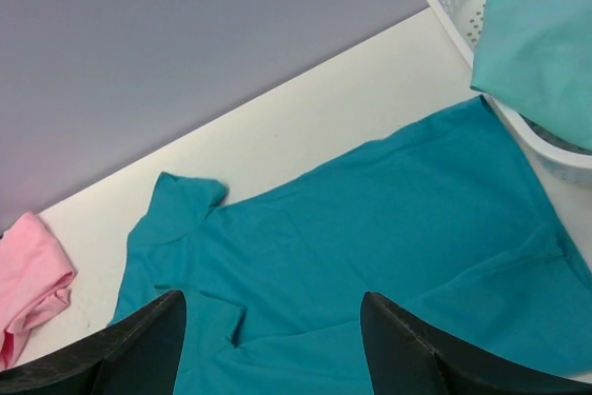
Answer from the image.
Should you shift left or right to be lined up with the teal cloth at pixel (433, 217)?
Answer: right
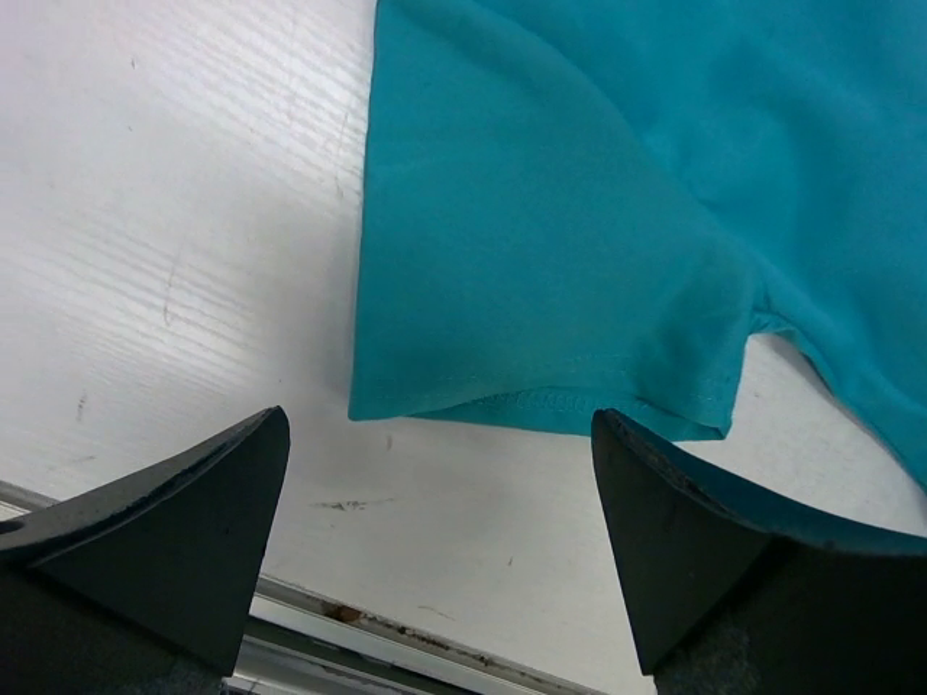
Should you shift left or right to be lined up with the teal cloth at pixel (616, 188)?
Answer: right
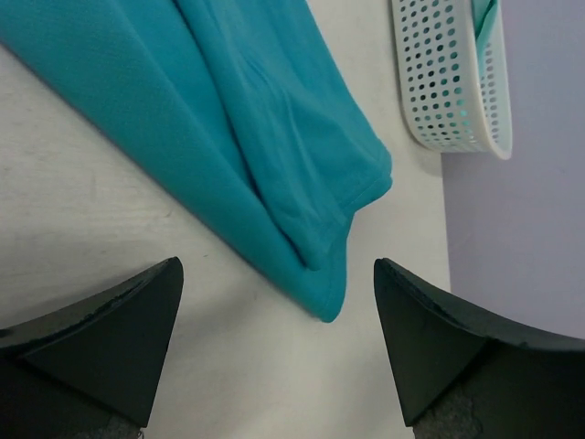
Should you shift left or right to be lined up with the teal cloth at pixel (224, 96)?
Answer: left
